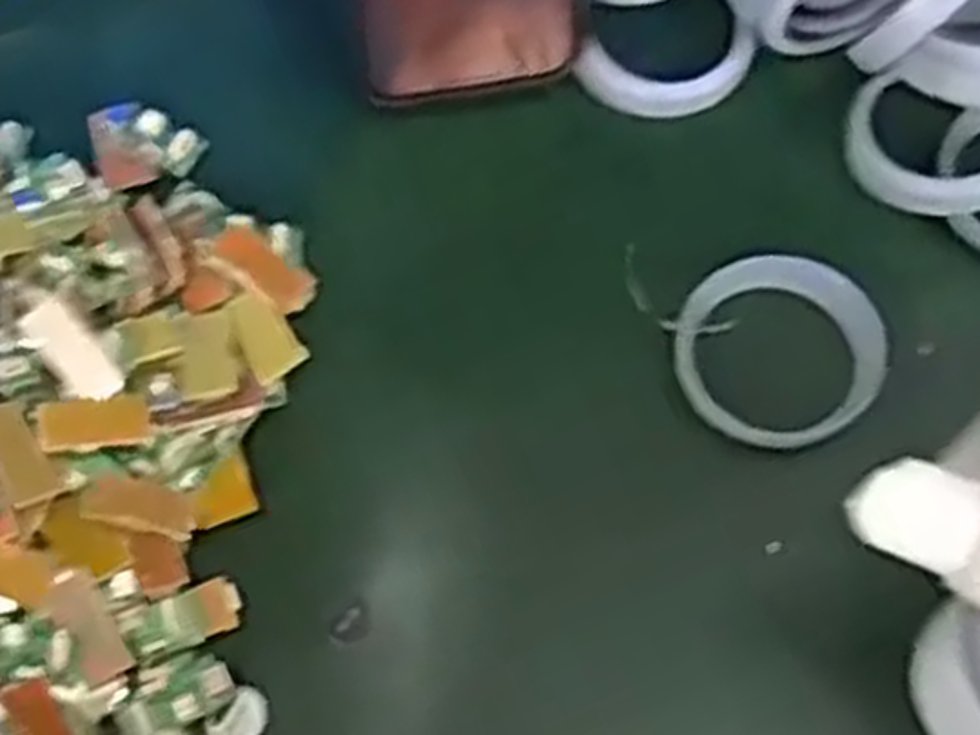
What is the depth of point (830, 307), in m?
0.409
